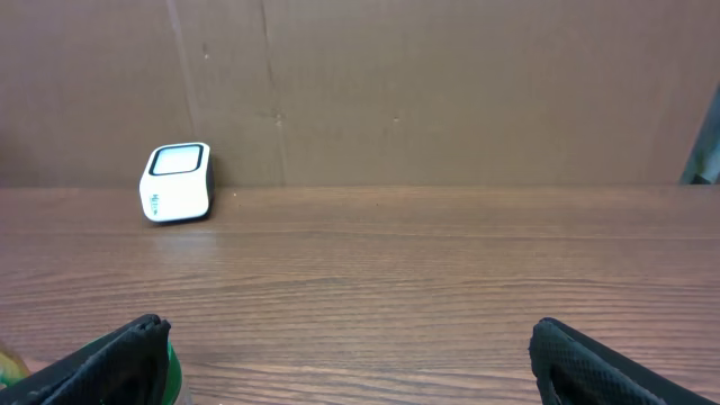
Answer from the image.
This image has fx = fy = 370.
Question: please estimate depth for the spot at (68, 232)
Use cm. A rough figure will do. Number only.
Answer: 52

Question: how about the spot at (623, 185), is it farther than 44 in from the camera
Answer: no

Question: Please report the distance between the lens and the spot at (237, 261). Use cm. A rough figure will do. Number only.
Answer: 44

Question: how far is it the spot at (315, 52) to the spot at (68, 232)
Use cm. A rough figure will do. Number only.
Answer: 44

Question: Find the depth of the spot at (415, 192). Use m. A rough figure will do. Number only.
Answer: 0.60

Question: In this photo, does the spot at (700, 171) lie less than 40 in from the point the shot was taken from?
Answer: yes

